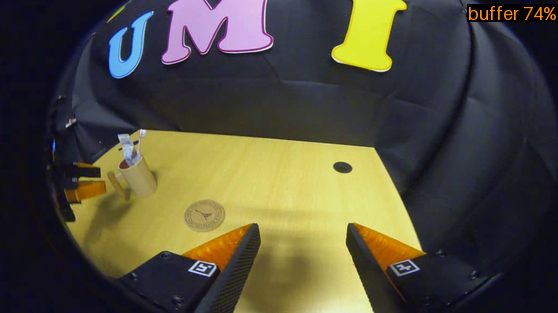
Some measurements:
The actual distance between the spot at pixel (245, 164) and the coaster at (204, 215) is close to 0.207 m.
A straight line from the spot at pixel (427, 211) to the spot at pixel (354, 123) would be 0.455 m long.
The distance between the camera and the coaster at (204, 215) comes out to 0.329 m.
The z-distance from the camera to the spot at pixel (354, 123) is 0.501 m.
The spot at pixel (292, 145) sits 0.566 m from the camera.
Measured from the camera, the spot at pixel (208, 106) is 0.535 m away.
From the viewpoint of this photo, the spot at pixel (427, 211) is 0.413 m away.
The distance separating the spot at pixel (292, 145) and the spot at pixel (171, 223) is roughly 0.440 m.
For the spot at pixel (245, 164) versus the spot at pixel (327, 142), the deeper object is the spot at pixel (327, 142).
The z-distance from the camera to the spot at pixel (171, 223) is 0.297 m.
